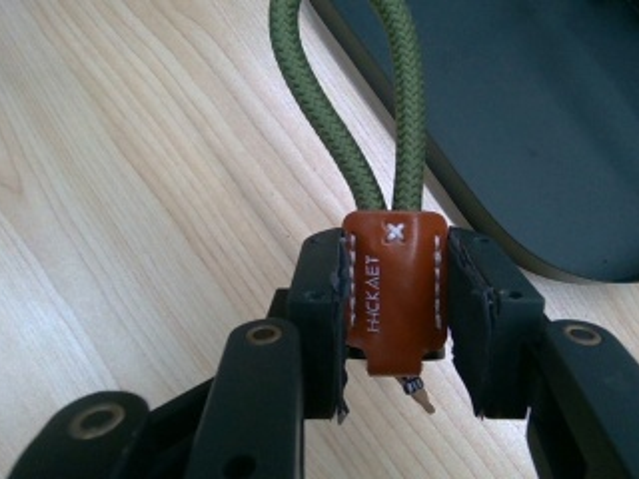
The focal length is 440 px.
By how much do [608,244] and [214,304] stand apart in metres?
0.20

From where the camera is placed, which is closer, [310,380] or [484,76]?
[310,380]

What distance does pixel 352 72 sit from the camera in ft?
0.78

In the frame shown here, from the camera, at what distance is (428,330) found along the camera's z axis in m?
0.09

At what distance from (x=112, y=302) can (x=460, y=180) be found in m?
0.18

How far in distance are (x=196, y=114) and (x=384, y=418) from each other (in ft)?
0.61

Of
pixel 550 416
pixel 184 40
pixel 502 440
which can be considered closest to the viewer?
pixel 550 416

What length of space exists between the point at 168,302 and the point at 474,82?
7.81 inches

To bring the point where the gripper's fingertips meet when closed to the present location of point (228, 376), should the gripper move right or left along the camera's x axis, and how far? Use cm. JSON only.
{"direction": "left", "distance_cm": 3.2}

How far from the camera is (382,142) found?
22.9cm

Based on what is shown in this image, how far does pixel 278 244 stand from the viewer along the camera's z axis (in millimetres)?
226

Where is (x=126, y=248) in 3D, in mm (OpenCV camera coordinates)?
(-98, 5, 232)

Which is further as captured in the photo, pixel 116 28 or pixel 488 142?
pixel 116 28

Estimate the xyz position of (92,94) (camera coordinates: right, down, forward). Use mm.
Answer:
(-122, -79, 246)

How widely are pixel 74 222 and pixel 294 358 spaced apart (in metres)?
0.21

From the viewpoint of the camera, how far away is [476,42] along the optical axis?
0.23 metres

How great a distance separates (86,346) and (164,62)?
15.5 centimetres

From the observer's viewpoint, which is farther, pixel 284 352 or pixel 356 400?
pixel 356 400

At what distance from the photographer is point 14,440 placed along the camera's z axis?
222 millimetres

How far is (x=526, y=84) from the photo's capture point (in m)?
0.23

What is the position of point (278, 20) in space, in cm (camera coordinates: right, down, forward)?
(-0.9, -4.8, 9.6)

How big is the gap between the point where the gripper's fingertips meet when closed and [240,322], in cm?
12.9

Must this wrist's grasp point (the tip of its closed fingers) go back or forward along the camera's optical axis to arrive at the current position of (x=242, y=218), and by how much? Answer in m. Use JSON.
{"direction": "forward", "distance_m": 0.118}

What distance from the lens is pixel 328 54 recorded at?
9.42 inches

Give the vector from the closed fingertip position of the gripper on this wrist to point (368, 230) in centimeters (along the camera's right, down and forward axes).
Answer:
(-0.9, -0.8, -1.9)

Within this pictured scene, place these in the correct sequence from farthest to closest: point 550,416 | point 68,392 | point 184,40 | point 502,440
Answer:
point 184,40, point 68,392, point 502,440, point 550,416

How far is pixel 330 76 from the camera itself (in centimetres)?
23.7
